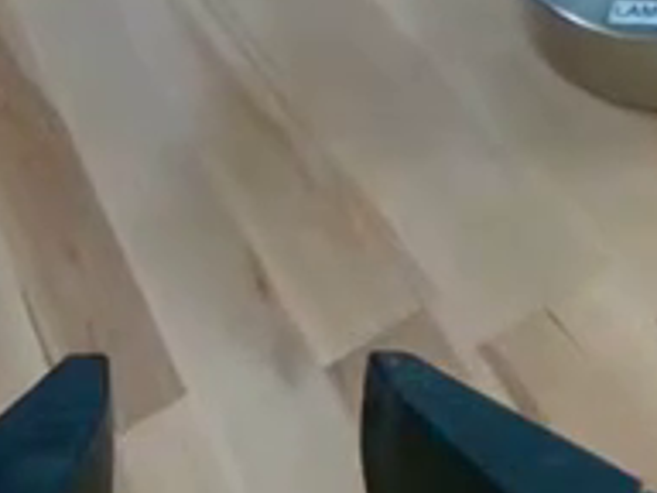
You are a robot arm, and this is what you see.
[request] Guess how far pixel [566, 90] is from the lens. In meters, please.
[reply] roughly 0.394 meters
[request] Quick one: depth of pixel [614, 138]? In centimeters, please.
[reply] roughly 37.8 centimeters
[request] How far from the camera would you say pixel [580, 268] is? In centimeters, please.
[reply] roughly 35.8 centimeters
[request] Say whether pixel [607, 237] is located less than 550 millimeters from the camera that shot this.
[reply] yep
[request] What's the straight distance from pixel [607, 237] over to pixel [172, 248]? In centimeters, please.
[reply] roughly 15.3 centimeters
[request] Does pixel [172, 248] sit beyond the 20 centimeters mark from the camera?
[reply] yep
